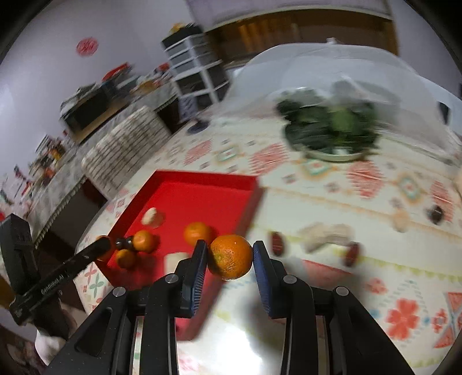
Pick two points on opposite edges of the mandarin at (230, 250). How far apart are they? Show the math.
Physical size ≈ 3.1 cm
Endpoints: (230, 234), (230, 280)
Size in the image = 280 - 234 = 46 px
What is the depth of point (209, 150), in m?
0.411
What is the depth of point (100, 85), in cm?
86.4
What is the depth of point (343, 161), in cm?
26.0
